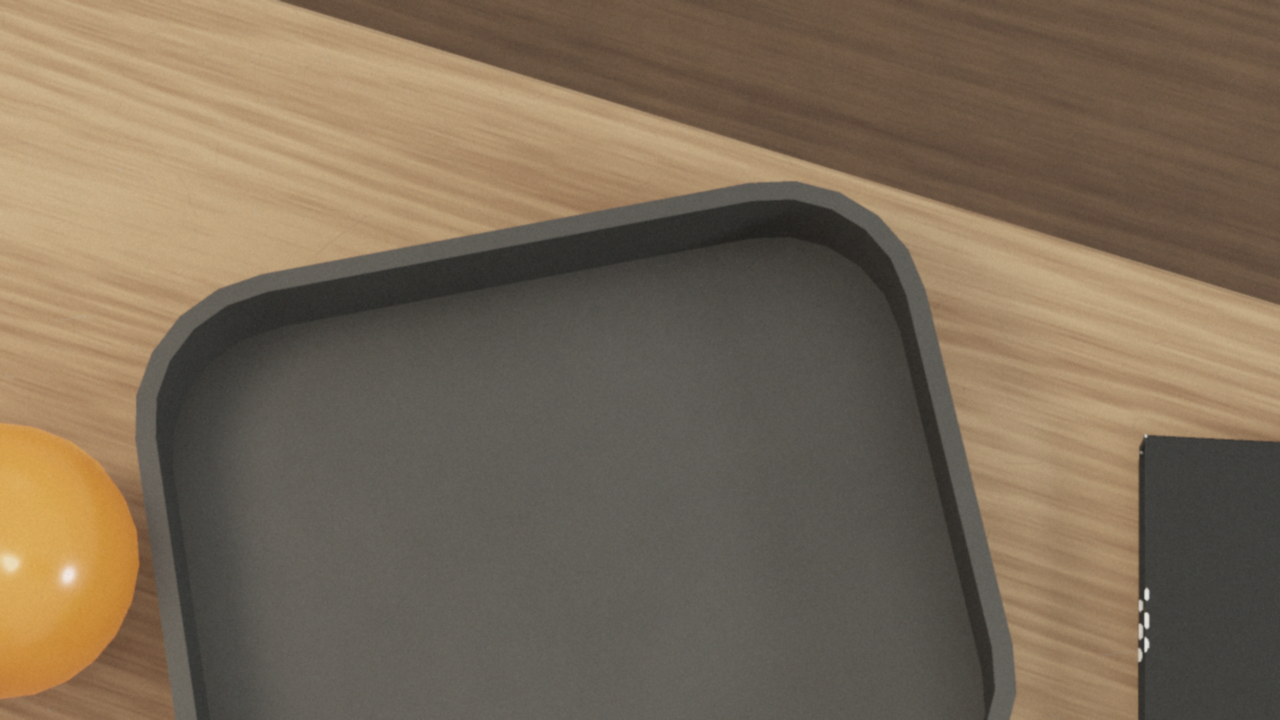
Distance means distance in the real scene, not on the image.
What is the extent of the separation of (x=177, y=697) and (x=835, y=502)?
0.197 meters

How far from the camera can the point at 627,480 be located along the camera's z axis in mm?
849

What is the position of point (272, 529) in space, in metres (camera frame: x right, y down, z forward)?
(-0.107, 0.049, 0.846)

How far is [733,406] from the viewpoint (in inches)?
33.69

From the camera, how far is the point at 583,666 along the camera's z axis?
830mm

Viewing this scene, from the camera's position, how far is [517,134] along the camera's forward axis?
89.0cm

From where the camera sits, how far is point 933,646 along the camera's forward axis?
2.724 ft

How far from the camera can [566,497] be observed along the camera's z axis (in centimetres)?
84.7

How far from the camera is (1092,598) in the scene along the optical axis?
32.97 inches

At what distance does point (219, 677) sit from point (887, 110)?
110.7 centimetres

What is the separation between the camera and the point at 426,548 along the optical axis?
2.765 ft

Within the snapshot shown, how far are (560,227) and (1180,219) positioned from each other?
106.5cm

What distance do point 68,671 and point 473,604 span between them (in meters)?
0.117

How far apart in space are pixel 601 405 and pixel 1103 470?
0.149 m

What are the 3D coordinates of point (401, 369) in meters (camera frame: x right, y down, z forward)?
(-0.071, 0.003, 0.862)

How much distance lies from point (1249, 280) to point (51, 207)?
3.607 feet

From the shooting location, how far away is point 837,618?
0.834 meters

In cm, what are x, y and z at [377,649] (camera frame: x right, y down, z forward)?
(-7.5, 8.3, 83.3)
